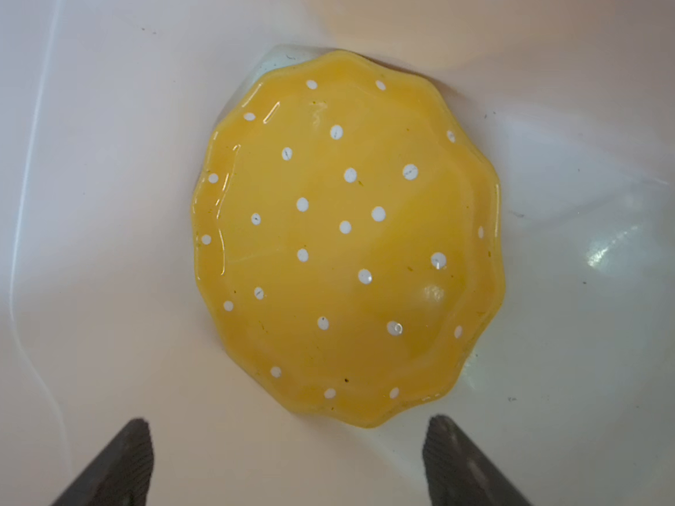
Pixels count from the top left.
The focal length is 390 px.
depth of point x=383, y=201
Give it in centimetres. Somewhere near 21.6cm.
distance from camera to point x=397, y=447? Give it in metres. Its depth is about 0.249m.
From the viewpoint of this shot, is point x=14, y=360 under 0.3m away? Yes.
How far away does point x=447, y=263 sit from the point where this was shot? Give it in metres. It's roughly 0.207m from the lens.
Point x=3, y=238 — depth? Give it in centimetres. Roughly 16.3cm from the viewpoint.
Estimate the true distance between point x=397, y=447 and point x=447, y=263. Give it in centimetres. It's about 11.3cm.
